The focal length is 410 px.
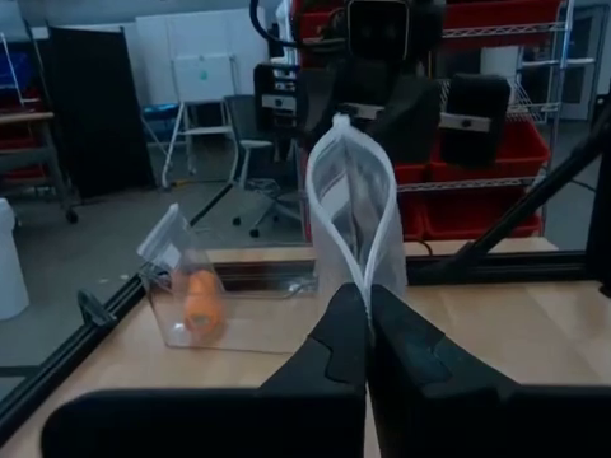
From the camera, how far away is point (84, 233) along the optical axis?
3484mm

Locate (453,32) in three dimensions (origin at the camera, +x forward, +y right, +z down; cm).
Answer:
(168.5, 61.9, -82.0)

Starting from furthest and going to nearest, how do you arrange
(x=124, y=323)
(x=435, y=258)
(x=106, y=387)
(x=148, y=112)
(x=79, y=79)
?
1. (x=148, y=112)
2. (x=79, y=79)
3. (x=435, y=258)
4. (x=124, y=323)
5. (x=106, y=387)

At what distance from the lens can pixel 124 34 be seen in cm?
450.0

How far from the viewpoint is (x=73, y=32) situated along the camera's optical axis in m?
3.985

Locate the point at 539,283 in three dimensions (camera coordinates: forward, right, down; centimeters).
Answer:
(61.2, 36.0, 8.3)

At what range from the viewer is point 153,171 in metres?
4.686

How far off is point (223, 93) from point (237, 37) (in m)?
0.608

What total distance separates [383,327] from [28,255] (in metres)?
3.643

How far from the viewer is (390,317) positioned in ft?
0.268

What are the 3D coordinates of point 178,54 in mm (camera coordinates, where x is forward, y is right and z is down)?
(4572, -1378, -1914)

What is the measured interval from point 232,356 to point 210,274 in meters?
0.131

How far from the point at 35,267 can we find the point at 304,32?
244.8 centimetres

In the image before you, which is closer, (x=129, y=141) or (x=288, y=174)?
(x=288, y=174)

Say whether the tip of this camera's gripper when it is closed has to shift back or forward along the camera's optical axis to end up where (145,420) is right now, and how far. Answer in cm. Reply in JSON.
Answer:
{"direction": "back", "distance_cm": 7.3}

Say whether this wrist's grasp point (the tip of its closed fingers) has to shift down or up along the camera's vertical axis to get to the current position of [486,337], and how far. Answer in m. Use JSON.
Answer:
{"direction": "down", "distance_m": 0.115}

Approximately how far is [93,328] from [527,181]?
1919 millimetres

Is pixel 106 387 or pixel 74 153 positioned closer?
pixel 106 387

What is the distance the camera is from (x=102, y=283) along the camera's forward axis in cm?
258.0

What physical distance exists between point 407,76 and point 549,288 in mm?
479

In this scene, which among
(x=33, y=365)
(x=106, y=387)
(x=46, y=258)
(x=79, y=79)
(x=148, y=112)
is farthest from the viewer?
(x=148, y=112)

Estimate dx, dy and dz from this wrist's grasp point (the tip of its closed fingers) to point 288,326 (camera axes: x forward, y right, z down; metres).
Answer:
(0.450, -0.038, 0.112)

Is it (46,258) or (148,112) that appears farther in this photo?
(148,112)

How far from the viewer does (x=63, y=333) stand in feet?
6.761

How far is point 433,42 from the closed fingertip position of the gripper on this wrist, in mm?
249

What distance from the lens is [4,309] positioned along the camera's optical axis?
88.83 inches

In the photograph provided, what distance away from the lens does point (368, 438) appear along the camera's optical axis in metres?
0.371
